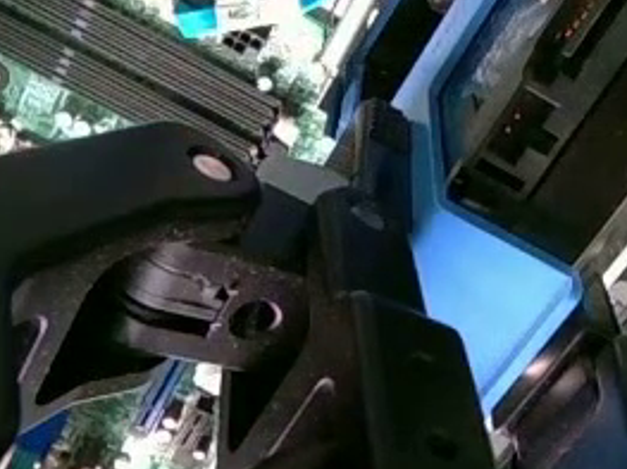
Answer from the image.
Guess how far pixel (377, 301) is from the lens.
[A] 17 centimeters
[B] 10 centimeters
[B] 10 centimeters
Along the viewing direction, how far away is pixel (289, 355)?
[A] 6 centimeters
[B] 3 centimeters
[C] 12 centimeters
[C] 12 centimeters
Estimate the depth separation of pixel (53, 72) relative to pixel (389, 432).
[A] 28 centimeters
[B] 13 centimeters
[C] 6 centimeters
[A] 28 centimeters
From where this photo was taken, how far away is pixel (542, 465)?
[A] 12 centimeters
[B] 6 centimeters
[A] 12 centimeters
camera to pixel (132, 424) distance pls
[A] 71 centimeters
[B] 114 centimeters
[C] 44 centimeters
[C] 44 centimeters
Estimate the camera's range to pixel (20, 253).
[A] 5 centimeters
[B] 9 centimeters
[B] 9 centimeters
